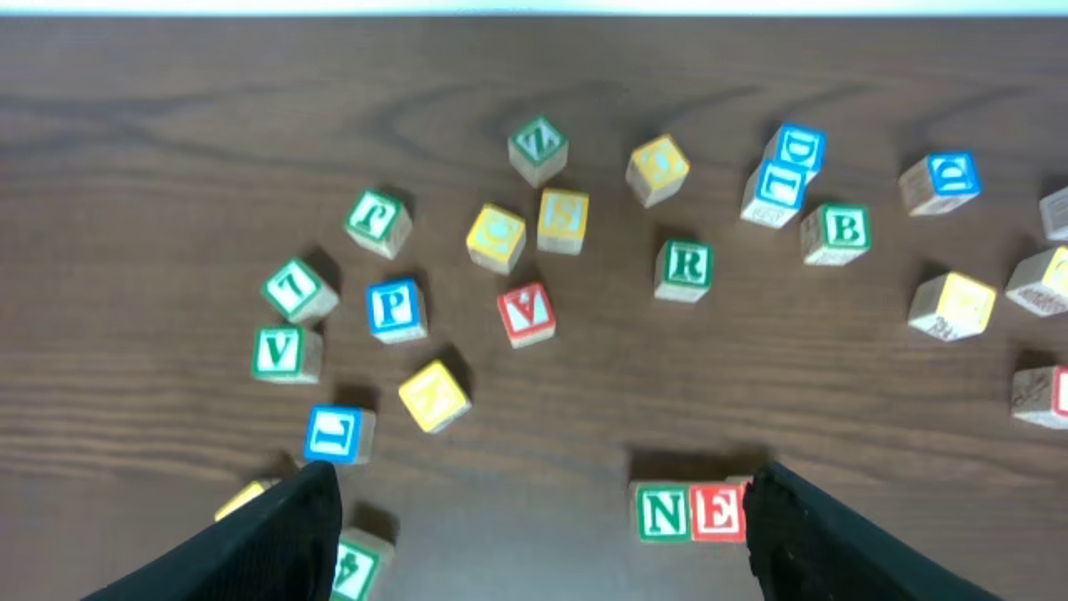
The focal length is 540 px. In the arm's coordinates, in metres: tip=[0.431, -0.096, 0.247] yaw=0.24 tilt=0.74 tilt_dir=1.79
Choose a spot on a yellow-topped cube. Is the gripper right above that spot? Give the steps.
Yellow-topped cube: pixel (431, 394)
Going straight down, the gripper lands at: (529, 469)
Offset right in the image ≈ -0.058 m
Offset up in the image ≈ 0.042 m
Image right, in the arm's axes = (cos(yaw), sin(yaw)) = (cos(0.24), sin(0.24)) = (0.971, 0.238)
Image up, in the arm's axes = (-sin(yaw), cos(yaw)) = (-0.238, 0.971)
Move = offset right * image right + offset up * image up = -0.058 * (0.971, 0.238) + 0.042 * (-0.238, 0.971) = (-0.066, 0.027) m
Goal = tip + move = (0.431, -0.096) + (-0.066, 0.027) = (0.365, -0.069) m
Distance to move = sqrt((-0.066)^2 + 0.027^2) = 0.071 m
Lined up (within 0.02 m)? 0.071 >= 0.02, so no
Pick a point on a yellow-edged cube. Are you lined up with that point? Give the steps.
Yellow-edged cube: pixel (494, 239)
Going straight down, the gripper lands at: (529, 469)
Offset right in the image ≈ -0.023 m
Offset up in the image ≈ 0.140 m
Image right, in the arm's axes = (cos(yaw), sin(yaw)) = (cos(0.24), sin(0.24)) = (0.971, 0.238)
Image up, in the arm's axes = (-sin(yaw), cos(yaw)) = (-0.238, 0.971)
Move = offset right * image right + offset up * image up = -0.023 * (0.971, 0.238) + 0.140 * (-0.238, 0.971) = (-0.056, 0.130) m
Goal = tip + move = (0.431, -0.096) + (-0.056, 0.130) = (0.375, 0.034) m
Distance to move = sqrt((-0.056)^2 + 0.130^2) = 0.142 m
Lined up (within 0.02 m)? 0.142 >= 0.02, so no
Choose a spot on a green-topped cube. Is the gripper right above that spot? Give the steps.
Green-topped cube: pixel (536, 142)
Going straight down, the gripper lands at: (529, 469)
Offset right in the image ≈ 0.003 m
Offset up in the image ≈ 0.208 m
Image right, in the arm's axes = (cos(yaw), sin(yaw)) = (cos(0.24), sin(0.24)) = (0.971, 0.238)
Image up, in the arm's axes = (-sin(yaw), cos(yaw)) = (-0.238, 0.971)
Move = offset right * image right + offset up * image up = 0.003 * (0.971, 0.238) + 0.208 * (-0.238, 0.971) = (-0.047, 0.203) m
Goal = tip + move = (0.431, -0.096) + (-0.047, 0.203) = (0.384, 0.107) m
Distance to move = sqrt((-0.047)^2 + 0.203^2) = 0.208 m
Lined up (within 0.02 m)? 0.208 >= 0.02, so no
